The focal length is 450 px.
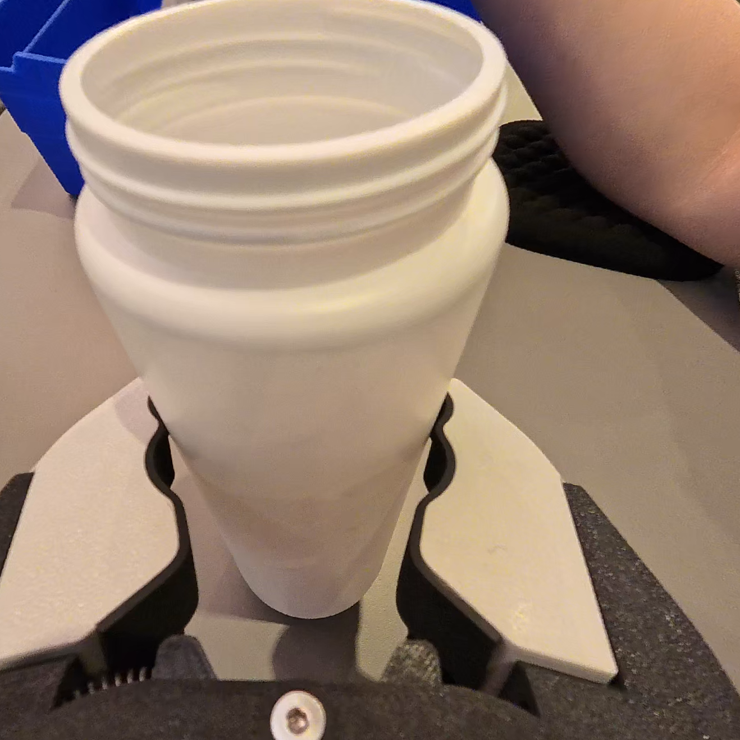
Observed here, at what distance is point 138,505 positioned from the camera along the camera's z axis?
0.074m

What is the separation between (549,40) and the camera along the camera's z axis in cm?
30.0

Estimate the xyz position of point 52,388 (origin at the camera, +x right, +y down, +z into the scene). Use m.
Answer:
(-0.191, 0.011, 0.243)

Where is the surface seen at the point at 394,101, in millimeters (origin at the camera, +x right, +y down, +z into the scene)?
(3, -45, 83)

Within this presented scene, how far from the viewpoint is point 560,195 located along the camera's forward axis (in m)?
0.360

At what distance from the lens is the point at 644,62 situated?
0.295 m

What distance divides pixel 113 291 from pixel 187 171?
2.4 centimetres

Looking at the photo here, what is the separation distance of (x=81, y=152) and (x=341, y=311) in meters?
0.037

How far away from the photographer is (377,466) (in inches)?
3.72

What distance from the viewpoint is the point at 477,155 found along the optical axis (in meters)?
0.061

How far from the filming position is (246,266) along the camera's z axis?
0.180 feet

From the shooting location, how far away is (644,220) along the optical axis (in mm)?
356

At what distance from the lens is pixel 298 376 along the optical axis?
0.213ft

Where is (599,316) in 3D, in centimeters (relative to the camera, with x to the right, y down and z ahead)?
(14.7, -3.2, 33.4)
